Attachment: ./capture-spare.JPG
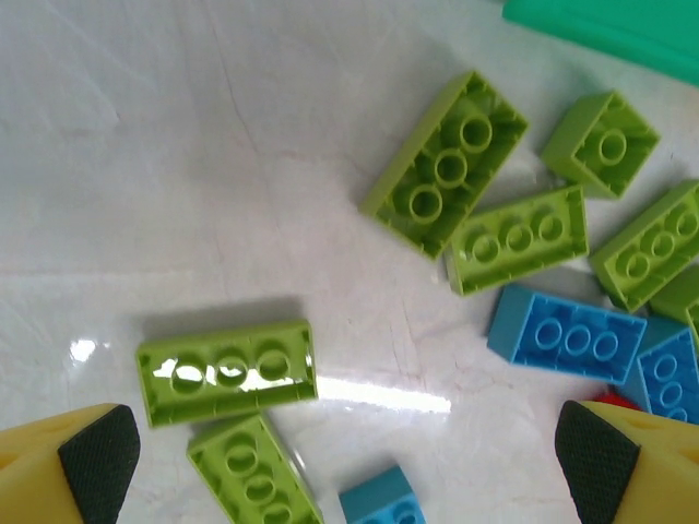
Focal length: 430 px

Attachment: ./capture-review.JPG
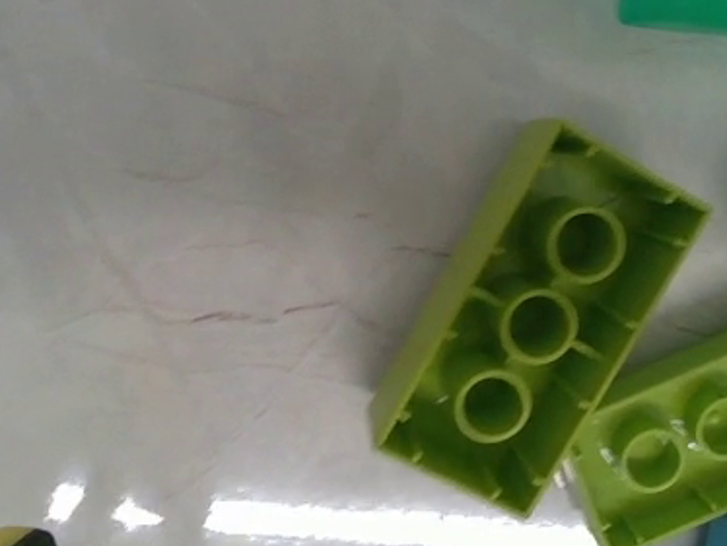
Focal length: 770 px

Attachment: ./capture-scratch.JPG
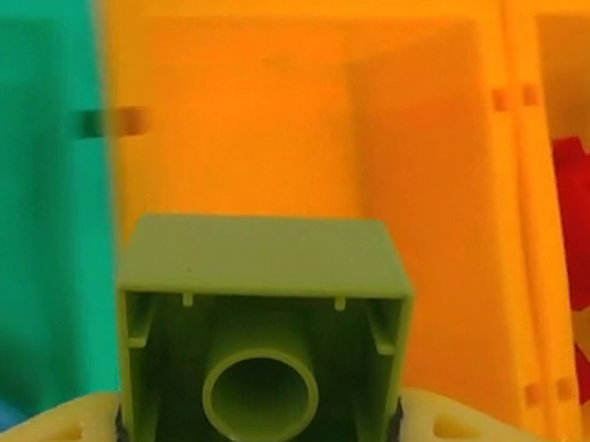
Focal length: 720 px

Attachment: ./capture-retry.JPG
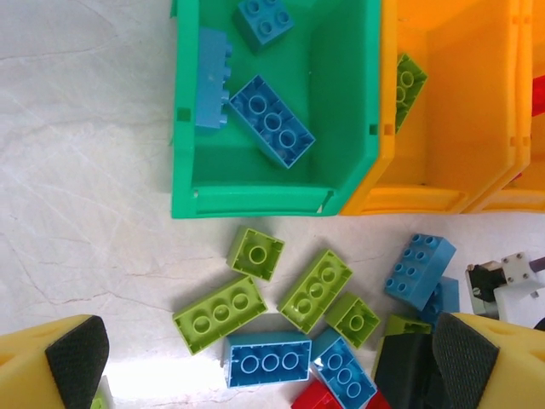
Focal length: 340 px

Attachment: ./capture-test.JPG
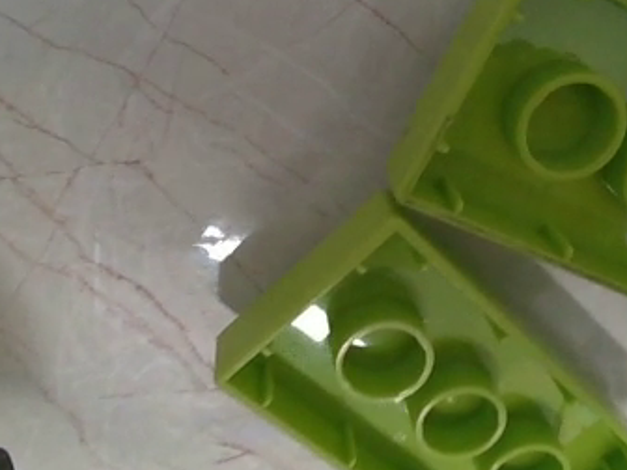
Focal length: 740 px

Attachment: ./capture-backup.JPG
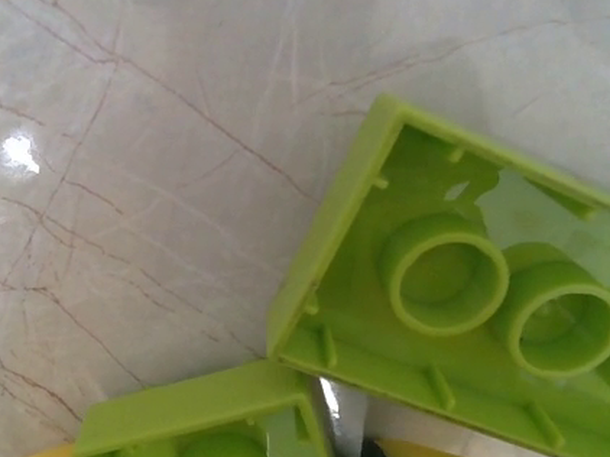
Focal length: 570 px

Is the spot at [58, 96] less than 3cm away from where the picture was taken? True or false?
False
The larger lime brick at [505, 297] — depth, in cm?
7.2
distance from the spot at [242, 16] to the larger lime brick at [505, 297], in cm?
4.6
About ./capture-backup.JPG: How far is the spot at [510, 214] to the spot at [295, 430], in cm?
4.0
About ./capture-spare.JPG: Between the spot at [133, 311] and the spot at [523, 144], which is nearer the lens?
spot at [133, 311]
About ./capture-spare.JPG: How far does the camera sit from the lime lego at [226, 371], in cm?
16.7
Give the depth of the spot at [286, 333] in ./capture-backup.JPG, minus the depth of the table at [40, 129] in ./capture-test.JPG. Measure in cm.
-2.5
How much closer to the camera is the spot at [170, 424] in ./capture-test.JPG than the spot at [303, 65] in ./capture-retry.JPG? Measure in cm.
15.6
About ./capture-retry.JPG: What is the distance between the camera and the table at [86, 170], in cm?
22.3
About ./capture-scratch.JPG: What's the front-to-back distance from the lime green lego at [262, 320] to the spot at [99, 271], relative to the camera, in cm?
8.8
